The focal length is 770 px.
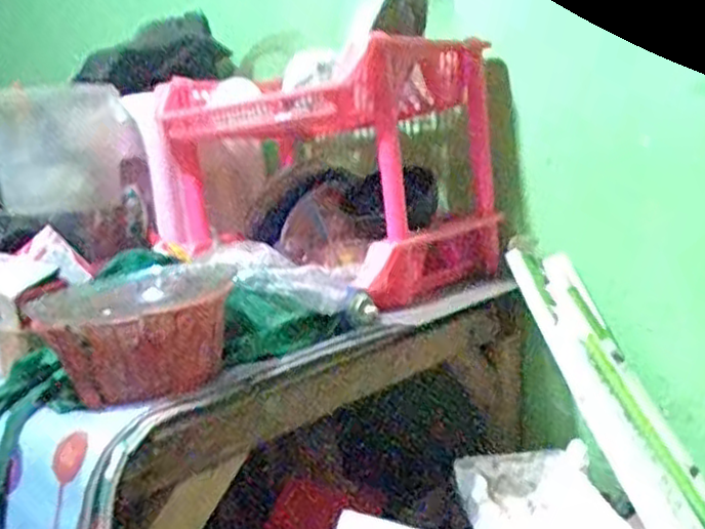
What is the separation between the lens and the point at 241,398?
782 mm

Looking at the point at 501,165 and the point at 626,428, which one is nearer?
the point at 626,428

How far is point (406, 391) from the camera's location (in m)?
1.019

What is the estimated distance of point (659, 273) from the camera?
3.501ft

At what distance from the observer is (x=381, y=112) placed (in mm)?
989

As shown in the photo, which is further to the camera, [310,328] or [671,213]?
[671,213]

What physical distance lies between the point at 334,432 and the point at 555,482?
0.362 m

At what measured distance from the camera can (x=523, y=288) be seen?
1.088 metres

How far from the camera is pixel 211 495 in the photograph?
78.1 centimetres

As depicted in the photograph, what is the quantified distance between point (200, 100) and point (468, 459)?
66.4 centimetres

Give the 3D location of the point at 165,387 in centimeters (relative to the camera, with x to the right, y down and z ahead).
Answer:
(-19.1, 12.5, 79.0)

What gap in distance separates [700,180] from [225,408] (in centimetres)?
71.1

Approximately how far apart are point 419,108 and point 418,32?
0.393 ft

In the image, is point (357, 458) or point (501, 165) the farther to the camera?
point (501, 165)

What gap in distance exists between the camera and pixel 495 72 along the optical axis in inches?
44.11

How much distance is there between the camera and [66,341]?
29.39 inches

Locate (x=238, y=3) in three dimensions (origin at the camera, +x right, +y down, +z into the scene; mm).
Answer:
(-187, -427, 1261)

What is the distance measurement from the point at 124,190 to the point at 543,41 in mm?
679

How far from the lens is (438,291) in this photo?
1.036m

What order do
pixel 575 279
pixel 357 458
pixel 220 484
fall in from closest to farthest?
pixel 220 484 → pixel 357 458 → pixel 575 279

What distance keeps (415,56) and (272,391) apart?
0.512 m

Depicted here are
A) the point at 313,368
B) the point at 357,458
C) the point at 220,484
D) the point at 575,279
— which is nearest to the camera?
the point at 220,484

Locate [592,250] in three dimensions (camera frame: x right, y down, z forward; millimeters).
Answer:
(350, -20, 1107)
